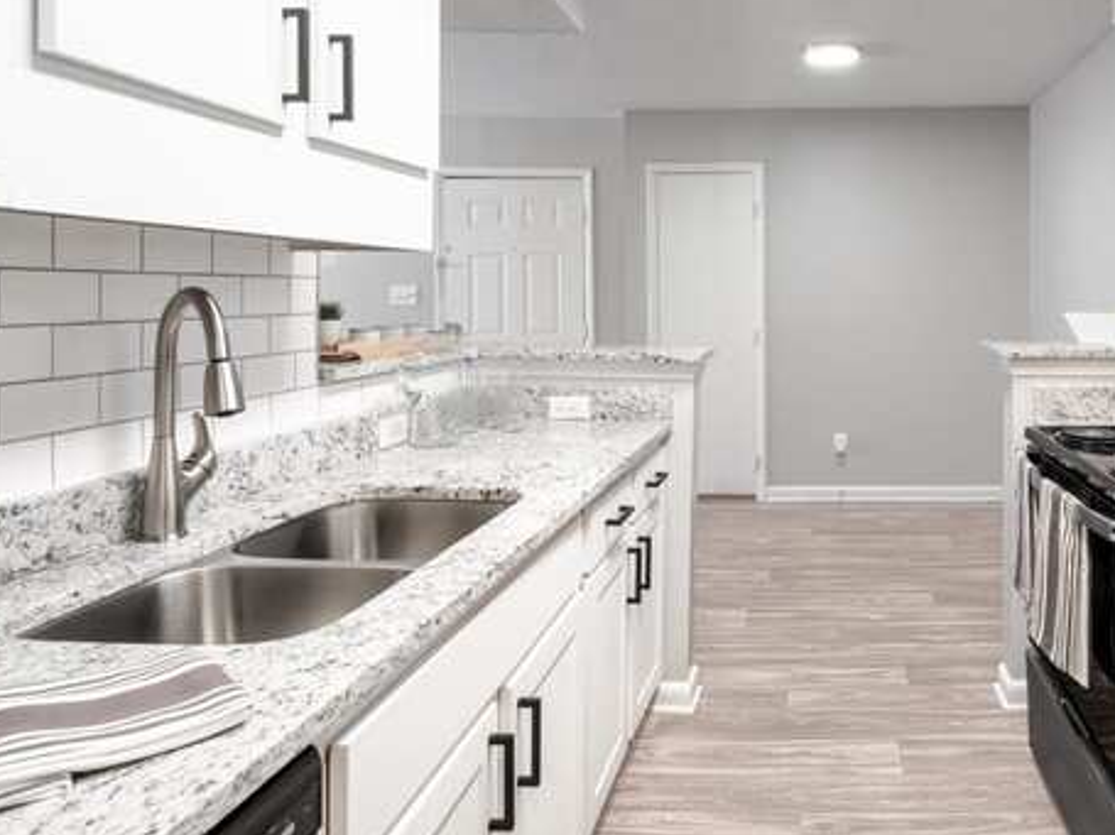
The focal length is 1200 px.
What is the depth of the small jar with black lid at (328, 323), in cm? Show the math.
Opposite edges: (329, 301), (330, 350)
True size ≈ 10.9 cm
Size in the image = √((330 - 329)² + (350 - 301)²) = 49 px
Distance from the camera = focal length · true size / size in the image = 1200 · 10.9 / 49 = 266.9 cm
